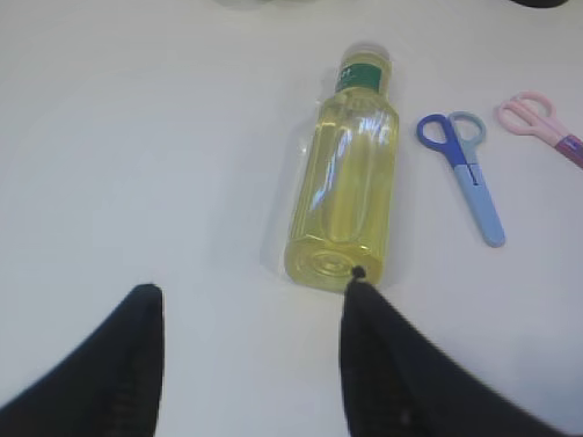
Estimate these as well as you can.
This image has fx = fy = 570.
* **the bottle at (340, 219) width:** 5.8 centimeters
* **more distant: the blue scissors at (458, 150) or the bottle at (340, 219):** The blue scissors
